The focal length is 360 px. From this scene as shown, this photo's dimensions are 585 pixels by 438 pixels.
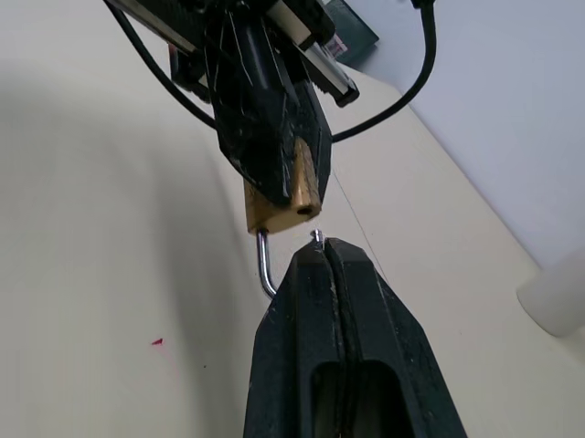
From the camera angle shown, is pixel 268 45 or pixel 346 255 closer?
pixel 346 255

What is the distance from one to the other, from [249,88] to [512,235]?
636mm

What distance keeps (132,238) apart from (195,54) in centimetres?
13.3

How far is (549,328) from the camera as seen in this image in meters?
0.445

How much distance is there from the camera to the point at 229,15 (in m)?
0.110

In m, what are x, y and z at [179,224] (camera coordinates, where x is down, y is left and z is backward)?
(0.004, 0.074, -0.248)

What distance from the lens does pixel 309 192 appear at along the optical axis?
0.100m

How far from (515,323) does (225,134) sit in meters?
0.441

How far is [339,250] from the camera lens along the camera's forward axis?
8.0cm

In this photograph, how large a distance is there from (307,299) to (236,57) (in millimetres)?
75

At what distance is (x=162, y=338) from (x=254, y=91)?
0.145 metres

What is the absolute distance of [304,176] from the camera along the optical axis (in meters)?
0.102

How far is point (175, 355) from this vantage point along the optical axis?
0.615ft

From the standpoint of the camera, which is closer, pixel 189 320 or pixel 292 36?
pixel 292 36

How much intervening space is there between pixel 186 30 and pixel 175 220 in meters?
0.150

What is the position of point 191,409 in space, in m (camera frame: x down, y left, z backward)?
(0.093, 0.047, -0.175)

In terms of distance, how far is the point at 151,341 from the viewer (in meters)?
0.186

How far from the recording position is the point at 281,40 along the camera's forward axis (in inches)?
4.87

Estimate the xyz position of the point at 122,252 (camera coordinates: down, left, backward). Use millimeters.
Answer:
(20, 97, -211)

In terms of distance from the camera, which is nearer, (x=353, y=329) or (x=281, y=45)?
(x=353, y=329)

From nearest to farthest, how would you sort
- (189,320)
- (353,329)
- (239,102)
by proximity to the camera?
(353,329) < (239,102) < (189,320)

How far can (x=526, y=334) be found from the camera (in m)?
0.409

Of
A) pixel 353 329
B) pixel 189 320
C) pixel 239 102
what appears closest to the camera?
pixel 353 329
